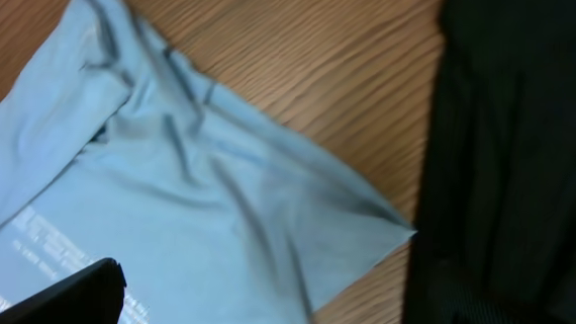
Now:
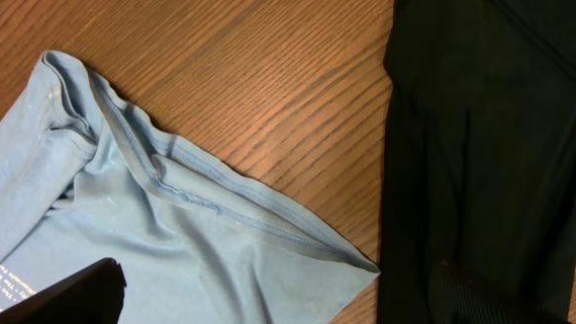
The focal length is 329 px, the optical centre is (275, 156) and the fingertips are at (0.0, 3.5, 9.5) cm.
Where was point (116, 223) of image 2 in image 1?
[149, 169]
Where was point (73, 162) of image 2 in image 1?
[107, 105]
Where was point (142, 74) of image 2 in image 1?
[183, 16]
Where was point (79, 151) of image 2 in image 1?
[114, 93]
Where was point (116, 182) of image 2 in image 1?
[151, 128]
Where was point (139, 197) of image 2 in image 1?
[174, 145]
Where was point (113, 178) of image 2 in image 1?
[148, 123]
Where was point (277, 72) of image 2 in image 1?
[325, 22]
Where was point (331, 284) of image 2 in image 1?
[364, 241]
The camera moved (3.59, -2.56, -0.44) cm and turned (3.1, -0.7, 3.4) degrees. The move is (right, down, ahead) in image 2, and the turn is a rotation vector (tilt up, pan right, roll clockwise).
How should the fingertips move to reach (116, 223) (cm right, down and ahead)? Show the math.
Match in image 1: (149, 169)
Lens distortion: small
With the camera's turn undone = (149, 169) rotated by (-3.1, 0.7, -3.4) degrees = (155, 194)
Disparity in x = 155 - 116 = 39 px
Pixels from centre = 155 - 275 = -120 px
Depth = (focal length × move right - pixels from centre × move ahead) / disparity = (329 × 3.59 - (-120) × (-0.44)) / 39 = (1181.11 - 52.8) / 39 = 1128.31 / 39 = 28.9 cm
Right of the camera ≈ -14.2 cm
Down from the camera ≈ 5.9 cm
Offset = (right, down, depth) - fingertips = (-14.2, 5.9, 28.9) - (0.0, 3.5, 9.5) = (-14.2, 2.4, 19.4) cm
Would the fingertips close on that exact spot? no
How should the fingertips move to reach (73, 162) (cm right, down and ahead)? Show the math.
Match in image 1: (107, 105)
Lens distortion: small
With the camera's turn undone = (107, 105) rotated by (-3.1, 0.7, -3.4) degrees = (111, 133)
Disparity in x = 111 - 73 = 38 px
Pixels from centre = 111 - 275 = -164 px
Depth = (focal length × move right - pixels from centre × move ahead) / disparity = (329 × 3.59 - (-164) × (-0.44)) / 38 = (1181.11 - 72.16) / 38 = 1108.95 / 38 = 29.2 cm
Right of the camera ≈ -18.2 cm
Down from the camera ≈ 0.5 cm
Offset = (right, down, depth) - fingertips = (-18.2, 0.5, 29.2) - (0.0, 3.5, 9.5) = (-18.2, -3.0, 19.7) cm
Would the fingertips close on that exact spot? no
